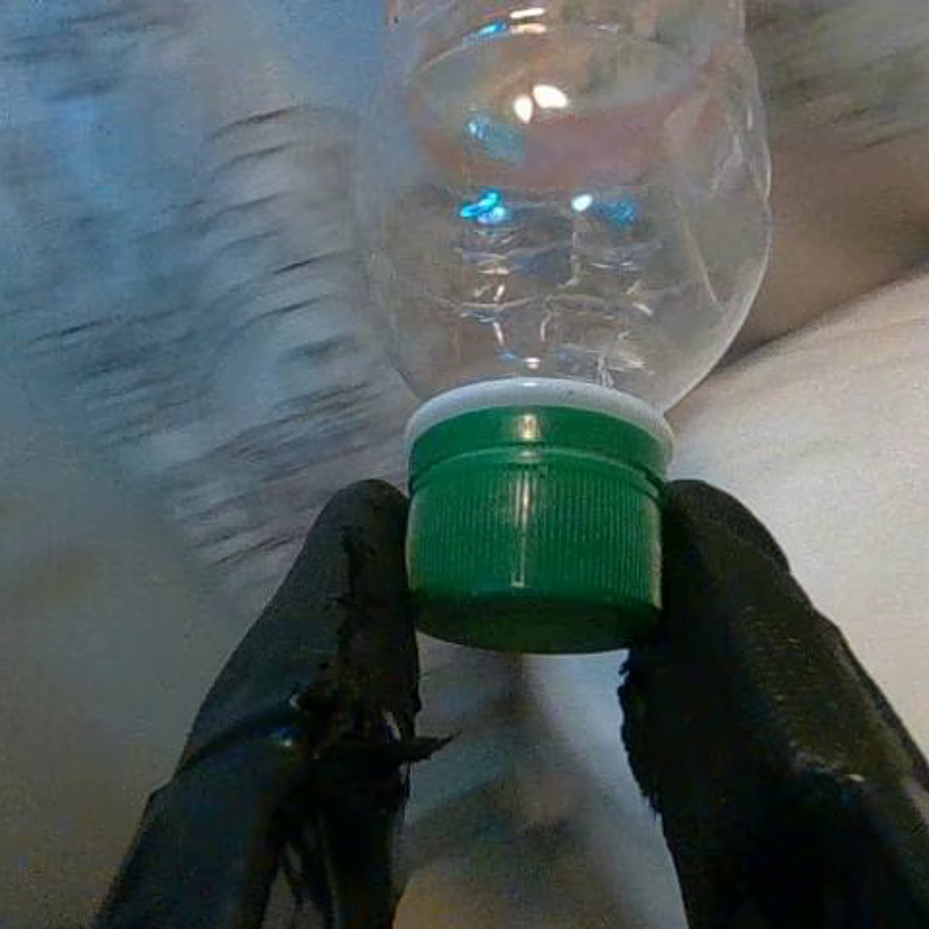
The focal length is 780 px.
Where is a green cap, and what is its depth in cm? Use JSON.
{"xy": [535, 519], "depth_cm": 7.5}
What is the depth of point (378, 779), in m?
0.07
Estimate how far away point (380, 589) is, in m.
0.08
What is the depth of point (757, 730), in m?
0.06
